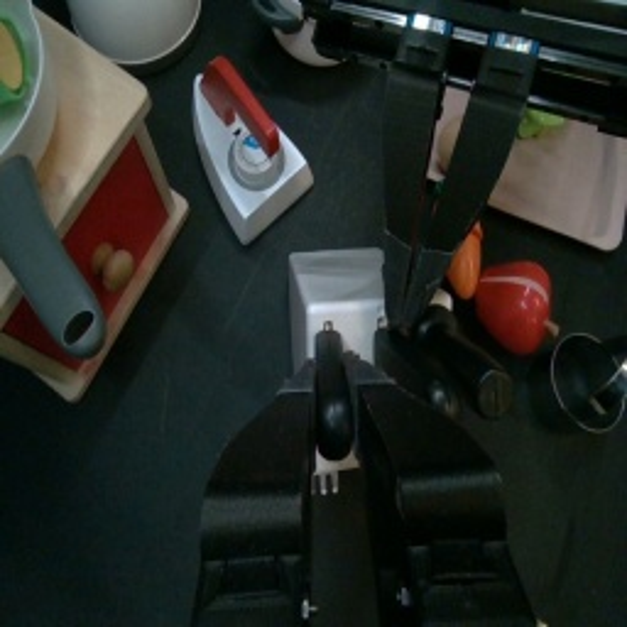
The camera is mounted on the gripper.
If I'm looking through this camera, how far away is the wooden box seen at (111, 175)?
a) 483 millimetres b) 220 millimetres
b
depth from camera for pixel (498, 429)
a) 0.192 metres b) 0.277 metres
b
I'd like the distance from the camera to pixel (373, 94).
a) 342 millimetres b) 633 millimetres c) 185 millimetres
a
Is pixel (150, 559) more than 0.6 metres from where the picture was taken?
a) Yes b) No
b
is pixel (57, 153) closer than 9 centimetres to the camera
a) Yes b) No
b
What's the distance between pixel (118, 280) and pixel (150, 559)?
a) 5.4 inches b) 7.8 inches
a
